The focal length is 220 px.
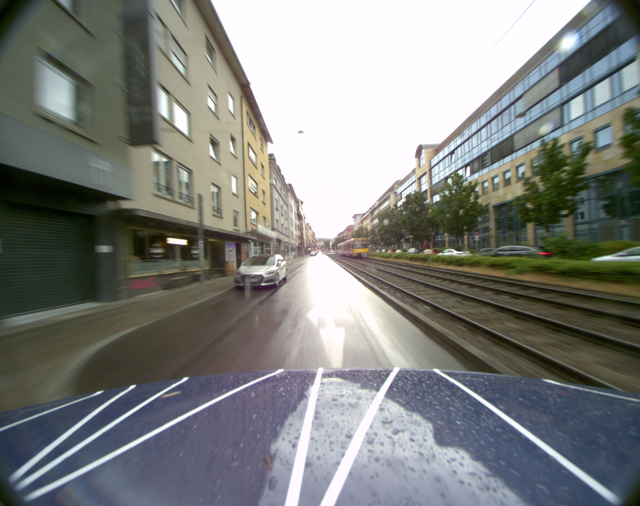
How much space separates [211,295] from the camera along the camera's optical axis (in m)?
8.67

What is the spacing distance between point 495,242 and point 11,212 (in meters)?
34.9

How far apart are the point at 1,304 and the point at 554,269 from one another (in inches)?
644

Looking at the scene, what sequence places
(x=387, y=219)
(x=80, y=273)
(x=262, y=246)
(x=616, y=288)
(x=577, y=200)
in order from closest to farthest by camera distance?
(x=80, y=273)
(x=616, y=288)
(x=577, y=200)
(x=262, y=246)
(x=387, y=219)

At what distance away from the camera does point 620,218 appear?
50.8 ft

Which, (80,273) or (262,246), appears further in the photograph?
(262,246)

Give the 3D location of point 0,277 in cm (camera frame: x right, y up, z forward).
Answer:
(-703, -49, 493)

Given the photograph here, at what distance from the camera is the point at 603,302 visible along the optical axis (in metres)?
6.50

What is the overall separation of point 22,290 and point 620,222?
97.3ft

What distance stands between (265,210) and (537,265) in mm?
22534

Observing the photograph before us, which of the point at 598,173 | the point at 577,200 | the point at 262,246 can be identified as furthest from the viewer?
the point at 262,246

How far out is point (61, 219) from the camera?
239 inches

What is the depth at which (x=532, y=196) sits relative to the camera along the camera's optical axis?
18.0 m

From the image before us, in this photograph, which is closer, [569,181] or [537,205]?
[569,181]

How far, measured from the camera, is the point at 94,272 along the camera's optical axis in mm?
6622

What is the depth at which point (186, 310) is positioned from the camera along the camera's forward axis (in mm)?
6654

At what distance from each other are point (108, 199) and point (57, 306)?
309 centimetres

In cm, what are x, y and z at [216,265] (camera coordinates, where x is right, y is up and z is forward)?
(-683, -64, 1462)

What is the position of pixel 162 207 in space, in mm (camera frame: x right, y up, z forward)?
(-6670, 2009, 9457)

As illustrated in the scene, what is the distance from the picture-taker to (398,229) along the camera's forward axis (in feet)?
167

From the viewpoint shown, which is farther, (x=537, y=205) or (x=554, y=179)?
(x=537, y=205)

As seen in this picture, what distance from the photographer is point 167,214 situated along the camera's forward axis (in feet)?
31.8

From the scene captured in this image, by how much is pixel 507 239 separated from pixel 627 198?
996cm
